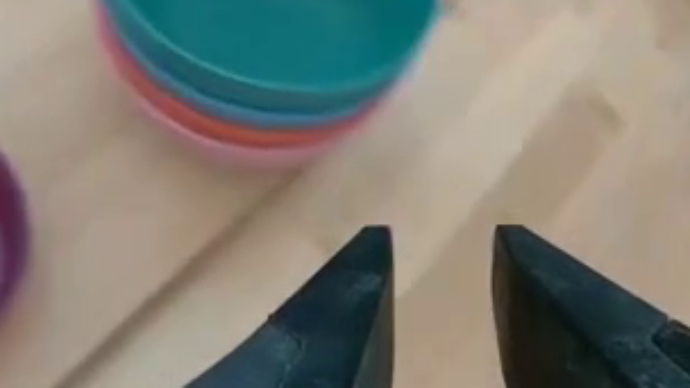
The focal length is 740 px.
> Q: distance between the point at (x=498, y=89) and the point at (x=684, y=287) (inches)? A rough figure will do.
8 in.
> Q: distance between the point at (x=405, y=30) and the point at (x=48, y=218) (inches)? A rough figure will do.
8 in.
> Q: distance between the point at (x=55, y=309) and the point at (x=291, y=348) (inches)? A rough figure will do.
12 in.
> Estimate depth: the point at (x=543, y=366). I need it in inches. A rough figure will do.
3 in.
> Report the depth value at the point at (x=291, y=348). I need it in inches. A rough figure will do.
3 in.
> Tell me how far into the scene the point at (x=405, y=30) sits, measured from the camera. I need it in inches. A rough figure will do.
13 in.
